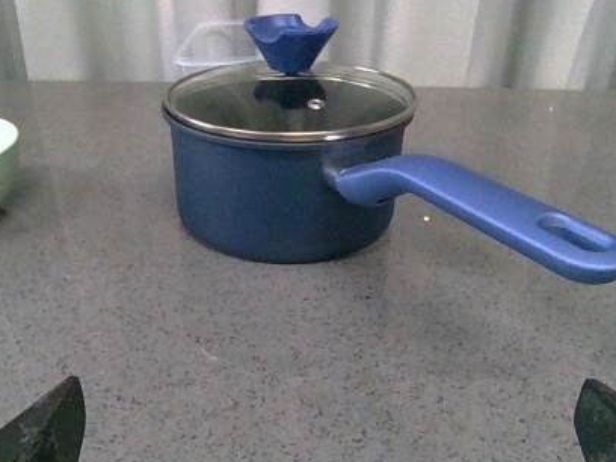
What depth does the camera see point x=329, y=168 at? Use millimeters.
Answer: Around 351 millimeters.
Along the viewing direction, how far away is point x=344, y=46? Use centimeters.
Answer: I'd estimate 78.2 centimeters.
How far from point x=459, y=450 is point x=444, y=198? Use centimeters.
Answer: About 11.0 centimeters apart.
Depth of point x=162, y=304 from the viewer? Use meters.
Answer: The depth is 0.348 meters.
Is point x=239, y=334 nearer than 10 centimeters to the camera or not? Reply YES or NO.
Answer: NO
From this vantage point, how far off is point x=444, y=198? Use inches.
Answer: 10.7 inches, roughly.
